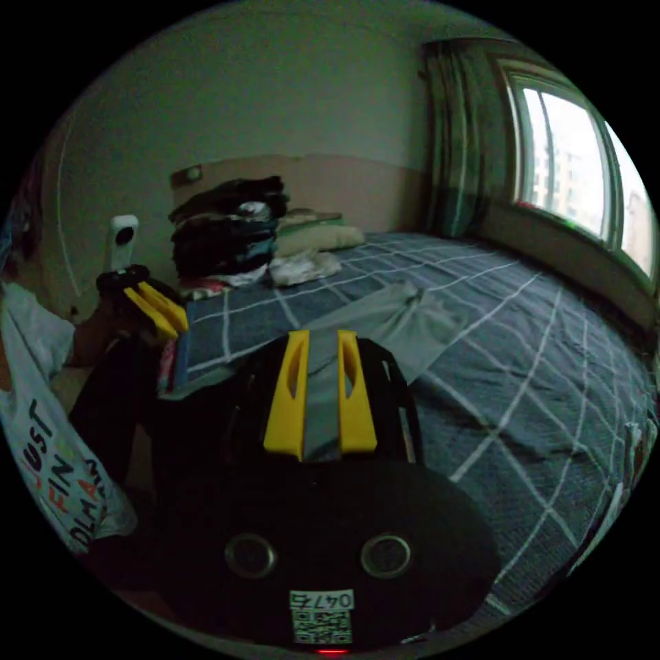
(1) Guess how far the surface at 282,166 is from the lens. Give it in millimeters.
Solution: Around 1073 mm.
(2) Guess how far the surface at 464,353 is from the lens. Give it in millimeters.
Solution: Around 423 mm.
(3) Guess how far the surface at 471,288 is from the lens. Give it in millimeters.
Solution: Around 699 mm.
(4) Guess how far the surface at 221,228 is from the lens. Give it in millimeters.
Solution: Around 588 mm.
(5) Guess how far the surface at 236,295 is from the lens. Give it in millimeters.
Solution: Around 699 mm.
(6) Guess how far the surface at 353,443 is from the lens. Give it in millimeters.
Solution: Around 61 mm.
